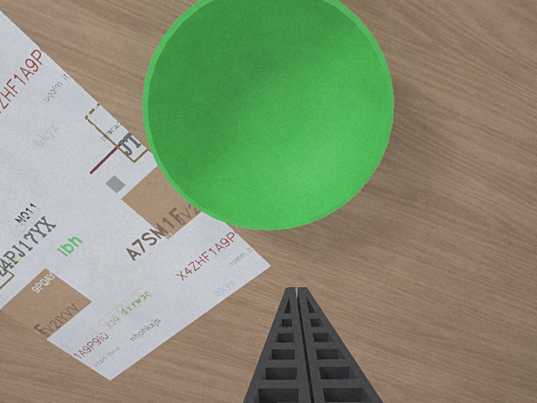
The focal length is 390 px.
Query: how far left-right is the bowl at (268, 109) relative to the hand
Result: left: 1.0 centimeters
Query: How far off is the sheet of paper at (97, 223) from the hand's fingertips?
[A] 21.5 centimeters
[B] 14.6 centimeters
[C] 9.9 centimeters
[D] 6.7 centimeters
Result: [A] 21.5 centimeters
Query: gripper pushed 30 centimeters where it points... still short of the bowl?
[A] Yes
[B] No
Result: [B] No
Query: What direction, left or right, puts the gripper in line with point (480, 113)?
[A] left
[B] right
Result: [B] right
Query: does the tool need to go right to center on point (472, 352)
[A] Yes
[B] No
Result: [A] Yes
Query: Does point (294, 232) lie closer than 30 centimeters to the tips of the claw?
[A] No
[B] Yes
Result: [B] Yes
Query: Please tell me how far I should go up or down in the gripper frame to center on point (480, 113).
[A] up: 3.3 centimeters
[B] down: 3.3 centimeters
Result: [A] up: 3.3 centimeters
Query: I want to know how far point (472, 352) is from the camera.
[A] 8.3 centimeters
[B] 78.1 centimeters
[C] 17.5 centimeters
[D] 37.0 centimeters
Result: [D] 37.0 centimeters
